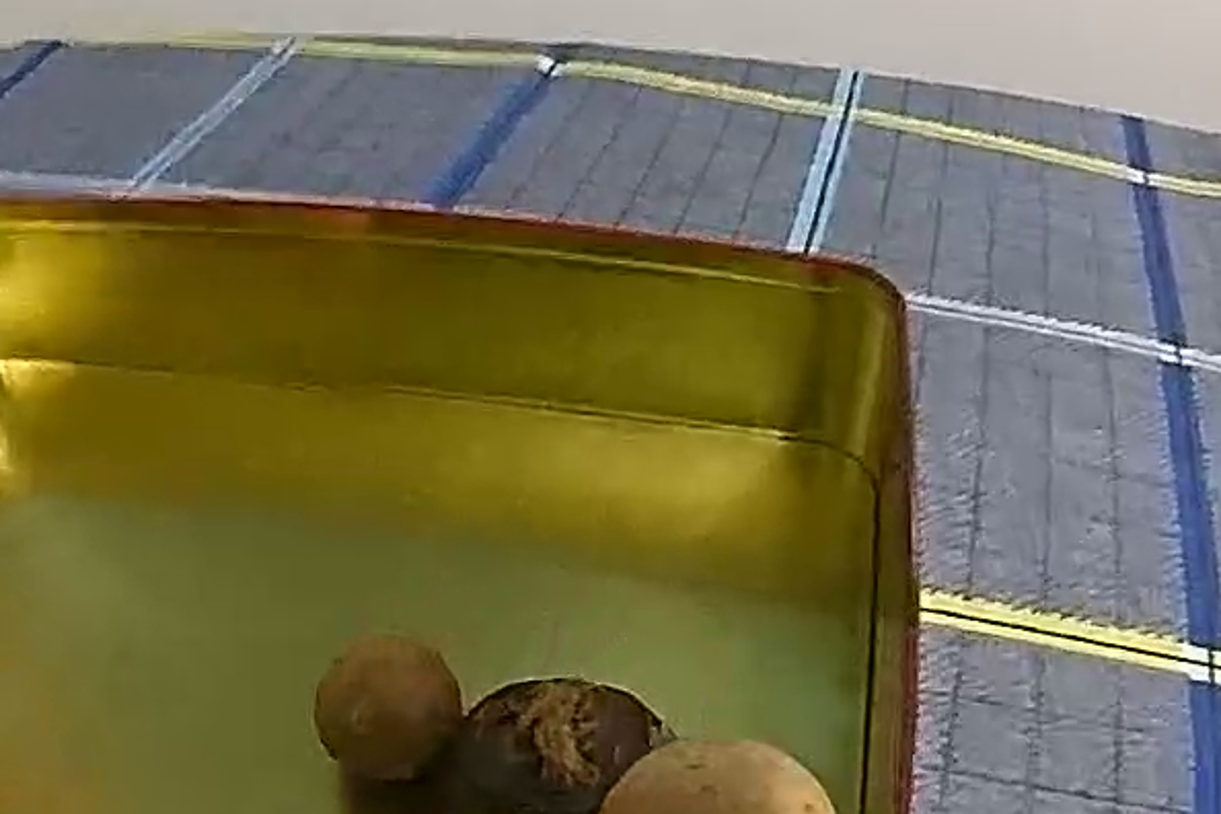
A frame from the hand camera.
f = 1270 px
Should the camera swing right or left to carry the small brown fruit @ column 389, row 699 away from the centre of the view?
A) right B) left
A)

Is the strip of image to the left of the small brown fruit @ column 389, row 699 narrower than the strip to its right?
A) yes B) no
A)

